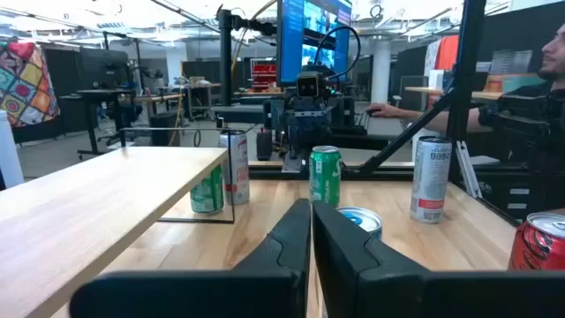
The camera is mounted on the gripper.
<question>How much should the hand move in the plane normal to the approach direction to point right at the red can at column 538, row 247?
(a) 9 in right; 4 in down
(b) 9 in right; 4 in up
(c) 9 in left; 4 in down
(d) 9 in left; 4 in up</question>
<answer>(a)</answer>
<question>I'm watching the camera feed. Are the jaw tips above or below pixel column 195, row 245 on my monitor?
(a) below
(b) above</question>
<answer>(b)</answer>
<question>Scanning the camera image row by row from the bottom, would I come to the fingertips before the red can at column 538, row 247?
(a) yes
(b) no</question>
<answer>(b)</answer>
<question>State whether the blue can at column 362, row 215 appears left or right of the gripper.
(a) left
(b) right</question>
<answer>(b)</answer>
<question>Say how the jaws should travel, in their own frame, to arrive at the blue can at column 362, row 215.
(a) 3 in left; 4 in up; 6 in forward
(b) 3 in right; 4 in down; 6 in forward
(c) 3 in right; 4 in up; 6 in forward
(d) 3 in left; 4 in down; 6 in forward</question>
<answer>(b)</answer>
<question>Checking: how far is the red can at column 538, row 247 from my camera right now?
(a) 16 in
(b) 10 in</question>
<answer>(b)</answer>
